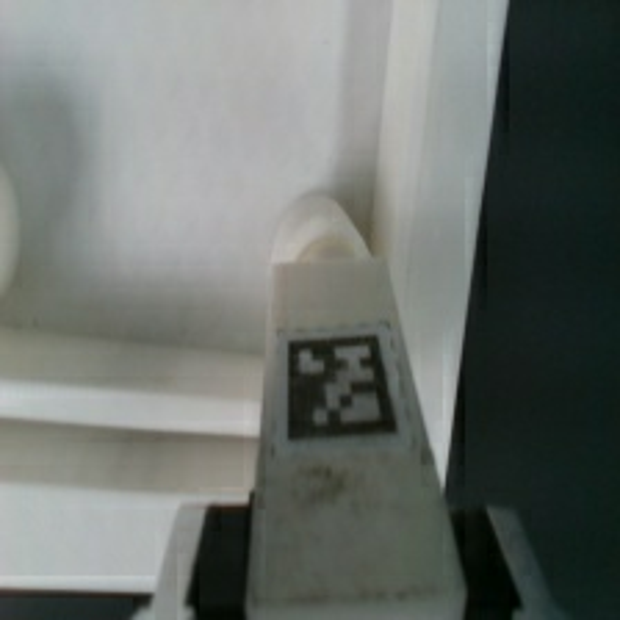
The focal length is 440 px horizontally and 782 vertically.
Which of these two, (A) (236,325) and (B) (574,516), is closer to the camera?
(A) (236,325)

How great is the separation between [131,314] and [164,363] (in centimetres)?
1.6

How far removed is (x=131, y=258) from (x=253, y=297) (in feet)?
0.14

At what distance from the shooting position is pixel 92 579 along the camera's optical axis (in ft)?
0.46

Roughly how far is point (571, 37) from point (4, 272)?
0.20m

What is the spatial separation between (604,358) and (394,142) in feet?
0.37

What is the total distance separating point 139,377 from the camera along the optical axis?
13.8 cm

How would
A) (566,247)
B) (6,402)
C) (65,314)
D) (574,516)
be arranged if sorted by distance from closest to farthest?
1. (6,402)
2. (65,314)
3. (566,247)
4. (574,516)

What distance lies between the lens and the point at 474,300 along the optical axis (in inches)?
6.68

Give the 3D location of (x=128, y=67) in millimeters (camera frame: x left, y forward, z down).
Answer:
(58, 138, -42)

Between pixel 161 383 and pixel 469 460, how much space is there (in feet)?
0.40

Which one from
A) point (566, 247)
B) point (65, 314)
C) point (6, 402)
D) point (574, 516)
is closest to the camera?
point (6, 402)

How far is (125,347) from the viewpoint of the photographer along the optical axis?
0.494ft

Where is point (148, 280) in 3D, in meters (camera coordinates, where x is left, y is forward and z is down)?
(0.057, 0.149, -0.005)

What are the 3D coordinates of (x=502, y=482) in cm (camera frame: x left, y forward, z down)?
(-7.9, 18.5, 4.2)

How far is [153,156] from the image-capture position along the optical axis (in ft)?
0.47

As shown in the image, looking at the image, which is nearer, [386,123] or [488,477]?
[386,123]

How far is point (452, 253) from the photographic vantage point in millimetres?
136

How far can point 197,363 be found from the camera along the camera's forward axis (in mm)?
149

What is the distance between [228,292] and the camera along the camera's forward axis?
0.15 meters

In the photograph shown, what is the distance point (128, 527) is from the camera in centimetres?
13.7
